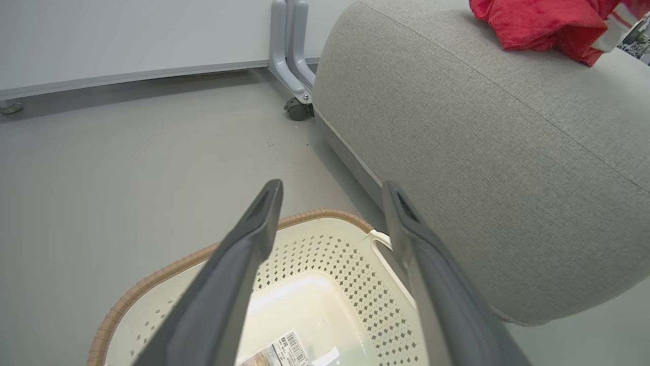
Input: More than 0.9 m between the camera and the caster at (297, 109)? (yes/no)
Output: no
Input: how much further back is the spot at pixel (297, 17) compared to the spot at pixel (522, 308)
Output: The spot at pixel (297, 17) is 0.364 m farther back.
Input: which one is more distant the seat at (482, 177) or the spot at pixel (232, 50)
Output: Farther: the spot at pixel (232, 50)
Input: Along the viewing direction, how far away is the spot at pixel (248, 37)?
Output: About 0.632 m from the camera.
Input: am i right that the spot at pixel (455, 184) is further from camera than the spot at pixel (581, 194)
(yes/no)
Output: yes
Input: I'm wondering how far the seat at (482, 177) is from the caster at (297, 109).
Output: It's about 0.485 m.
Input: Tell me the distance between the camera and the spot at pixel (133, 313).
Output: Around 0.211 m.
